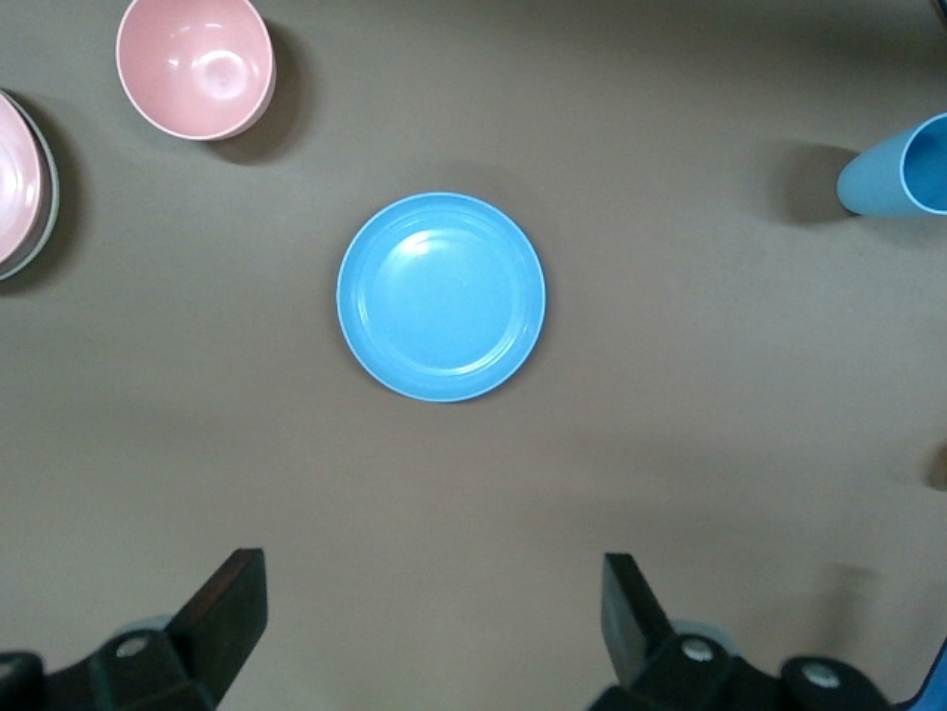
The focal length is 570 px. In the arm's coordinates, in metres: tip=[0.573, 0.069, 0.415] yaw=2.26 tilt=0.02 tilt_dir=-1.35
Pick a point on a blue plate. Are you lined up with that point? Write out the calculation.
Blue plate: at (441, 288)
Where the gripper would land: (470, 375)
Error right in the picture: about -0.027 m
Error up in the picture: about 0.086 m
Picture right, in the arm's axes = (cos(yaw), sin(yaw)) = (cos(2.26), sin(2.26)) = (-0.636, 0.772)
Picture up, in the arm's axes = (-sin(yaw), cos(yaw)) = (-0.772, -0.636)
Move = error right * picture right + error up * picture up = -0.027 * (-0.636, 0.772) + 0.086 * (-0.772, -0.636) = (-0.049, -0.076) m
Target = tip + move = (0.573, 0.069) + (-0.049, -0.076) = (0.524, -0.007) m
Length of the move = sqrt((-0.049)^2 + (-0.076)^2) = 0.090 m
Lined up (within 0.02 m)? 0.090 >= 0.02, so no
